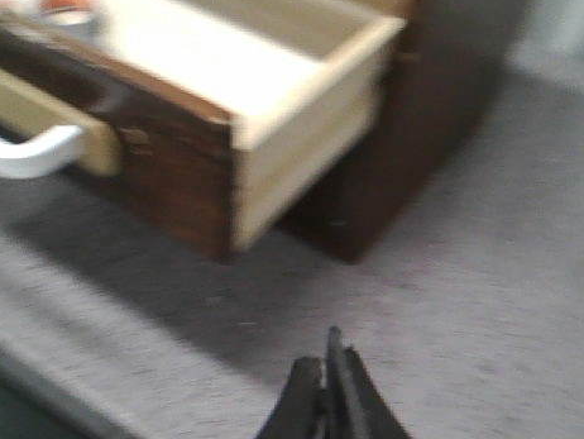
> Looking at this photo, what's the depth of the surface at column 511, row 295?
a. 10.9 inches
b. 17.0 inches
b
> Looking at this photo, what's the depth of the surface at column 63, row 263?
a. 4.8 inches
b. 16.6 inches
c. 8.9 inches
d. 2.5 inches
b
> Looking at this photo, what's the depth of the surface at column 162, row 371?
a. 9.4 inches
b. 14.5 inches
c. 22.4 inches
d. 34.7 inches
b
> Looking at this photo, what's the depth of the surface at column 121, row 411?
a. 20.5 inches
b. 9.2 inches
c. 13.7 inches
c
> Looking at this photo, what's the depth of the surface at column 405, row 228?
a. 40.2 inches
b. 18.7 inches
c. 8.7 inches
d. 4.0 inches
b
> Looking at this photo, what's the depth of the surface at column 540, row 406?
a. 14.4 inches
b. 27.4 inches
a
